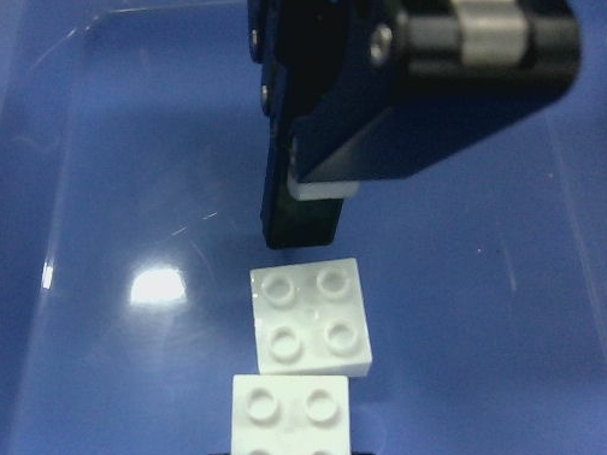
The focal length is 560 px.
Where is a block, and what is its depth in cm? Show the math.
Location: (289, 450)
Edges: (231, 437), (348, 437)
Size in the image = 348 - 231 = 117 px
Physical size ≈ 3.1 cm
Depth = focal length * physical size / size in the image = 560 * 3.1 / 117 = 14.8 cm
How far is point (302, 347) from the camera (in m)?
0.15
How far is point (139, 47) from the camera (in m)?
0.23
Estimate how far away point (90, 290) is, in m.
0.19
